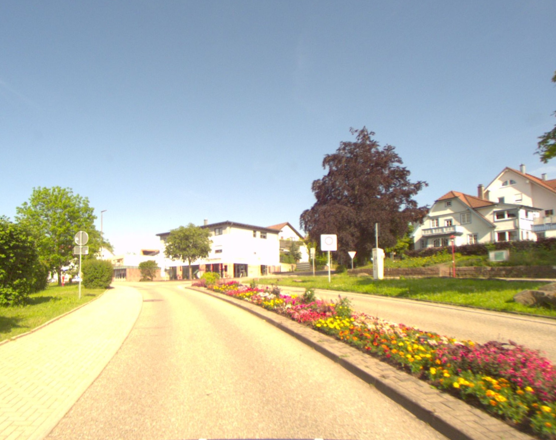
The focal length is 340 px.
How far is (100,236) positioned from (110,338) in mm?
22141

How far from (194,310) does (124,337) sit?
4.94 meters

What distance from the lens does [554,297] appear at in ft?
34.1

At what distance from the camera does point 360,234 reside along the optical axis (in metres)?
42.4

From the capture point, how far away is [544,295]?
10958mm

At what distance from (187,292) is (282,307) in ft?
40.0

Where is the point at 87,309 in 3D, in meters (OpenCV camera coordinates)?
(-7.12, 3.29, 11.37)

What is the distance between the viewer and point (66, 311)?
10123 mm

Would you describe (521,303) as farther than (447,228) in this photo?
No

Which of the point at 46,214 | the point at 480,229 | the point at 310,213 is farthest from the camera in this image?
the point at 480,229

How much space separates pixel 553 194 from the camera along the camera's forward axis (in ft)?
201

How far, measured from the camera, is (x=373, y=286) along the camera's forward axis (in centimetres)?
1849

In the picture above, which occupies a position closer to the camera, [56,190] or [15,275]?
[15,275]

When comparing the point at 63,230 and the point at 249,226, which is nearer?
the point at 63,230

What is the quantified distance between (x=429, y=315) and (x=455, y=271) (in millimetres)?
24623

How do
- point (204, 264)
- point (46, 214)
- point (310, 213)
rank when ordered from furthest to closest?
point (204, 264)
point (310, 213)
point (46, 214)

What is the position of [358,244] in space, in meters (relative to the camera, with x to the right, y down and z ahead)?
(8.79, 3.17, 43.52)

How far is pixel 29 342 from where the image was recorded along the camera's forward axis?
244 inches

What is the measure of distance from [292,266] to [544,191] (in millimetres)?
38331

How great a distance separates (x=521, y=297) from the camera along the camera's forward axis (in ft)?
36.6

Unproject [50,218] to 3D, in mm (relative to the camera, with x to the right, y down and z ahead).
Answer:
(-24342, -436, 32844)

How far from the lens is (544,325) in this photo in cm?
953

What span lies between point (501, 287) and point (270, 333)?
996cm
